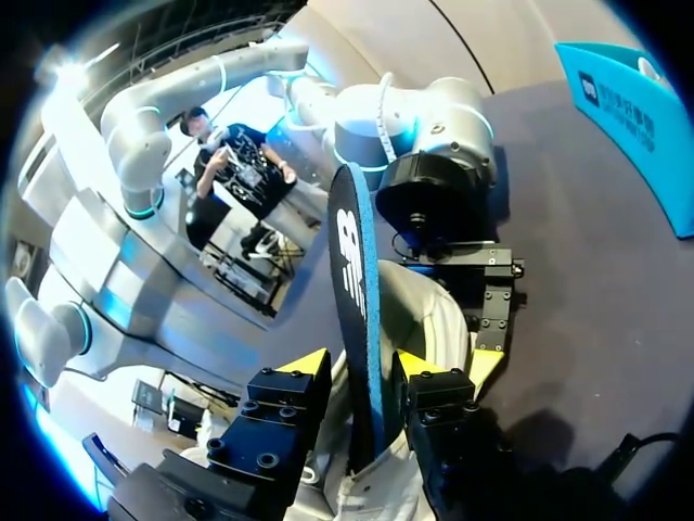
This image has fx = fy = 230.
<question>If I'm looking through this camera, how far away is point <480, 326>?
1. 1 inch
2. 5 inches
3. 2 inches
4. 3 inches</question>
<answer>2. 5 inches</answer>
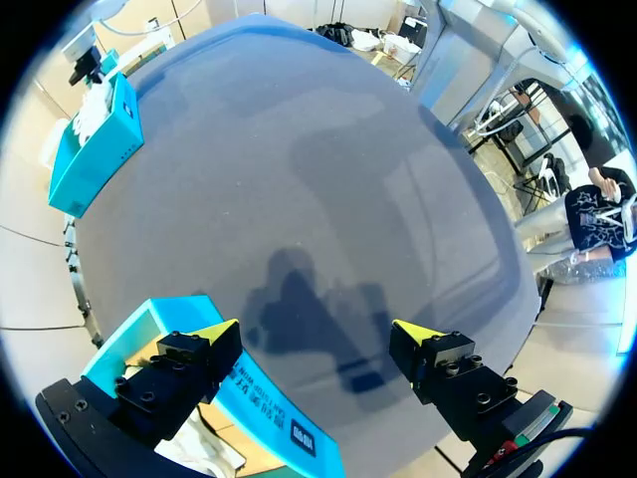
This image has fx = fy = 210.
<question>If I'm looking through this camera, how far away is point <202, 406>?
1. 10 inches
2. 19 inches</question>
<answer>1. 10 inches</answer>
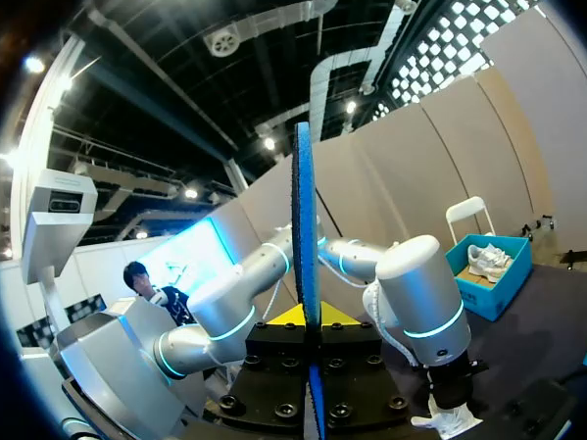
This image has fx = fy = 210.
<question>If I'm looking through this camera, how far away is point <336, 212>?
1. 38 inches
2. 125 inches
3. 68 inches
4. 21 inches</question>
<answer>3. 68 inches</answer>
